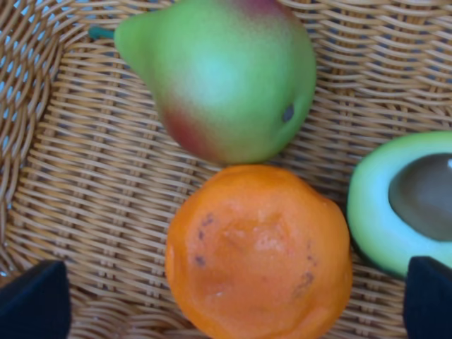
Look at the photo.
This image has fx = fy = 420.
The alignment correction needed for the green-red pear in the gripper's frame is 0.005 meters left and 0.049 meters up.
The depth of the green-red pear is 0.143 meters.
Projected onto the approach axis, the distance from the fingertips to the orange comes to 0.028 meters.
The sideways correction needed to align the end effector with the orange is 0.007 meters right.
